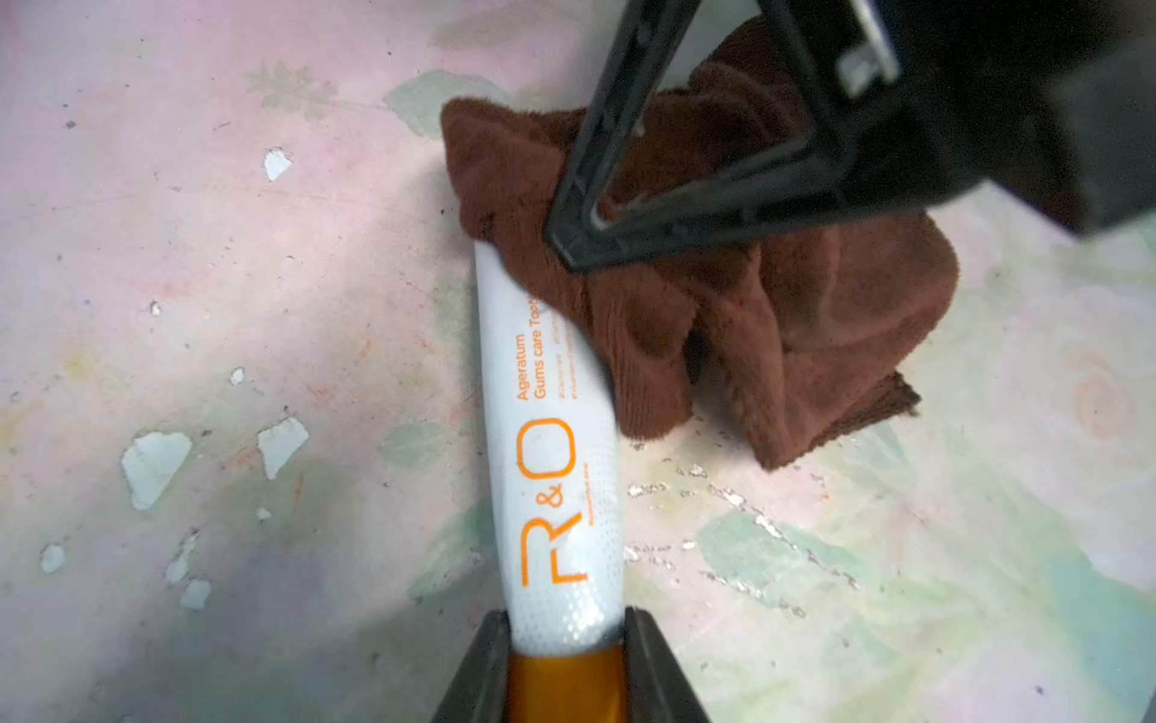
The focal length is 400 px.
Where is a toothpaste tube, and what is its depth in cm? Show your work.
Pixel: (551, 432)
Edges: (491, 484), (616, 476)
Size in the image = √((616 − 491)² + (484 − 476)²) = 125 px
Actual size ≈ 3.1 cm
Depth = focal length × actual size ÷ size in the image = 400 × 3.1 ÷ 125 = 9.9 cm
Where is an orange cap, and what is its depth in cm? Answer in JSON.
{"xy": [560, 688], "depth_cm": 7.8}
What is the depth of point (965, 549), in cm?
12.0
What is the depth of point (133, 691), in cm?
10.1
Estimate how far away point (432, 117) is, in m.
0.146
